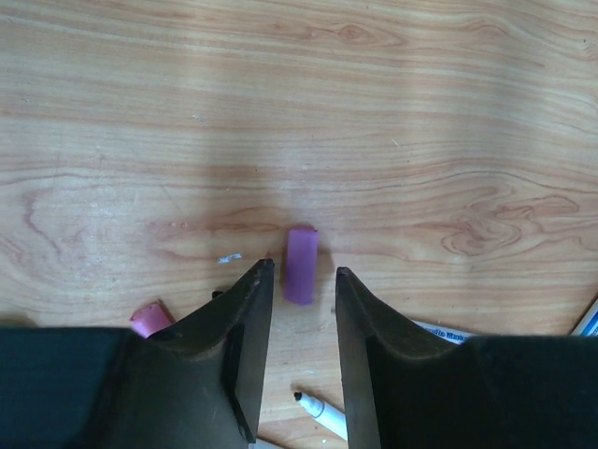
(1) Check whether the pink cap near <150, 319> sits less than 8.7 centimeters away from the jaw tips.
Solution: Yep
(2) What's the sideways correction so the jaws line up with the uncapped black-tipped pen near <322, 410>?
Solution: 1.0 centimeters to the right
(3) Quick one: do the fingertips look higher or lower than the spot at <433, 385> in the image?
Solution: Higher
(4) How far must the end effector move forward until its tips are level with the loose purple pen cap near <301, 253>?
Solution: 0.6 centimeters
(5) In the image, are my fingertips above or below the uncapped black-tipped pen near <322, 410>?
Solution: Above
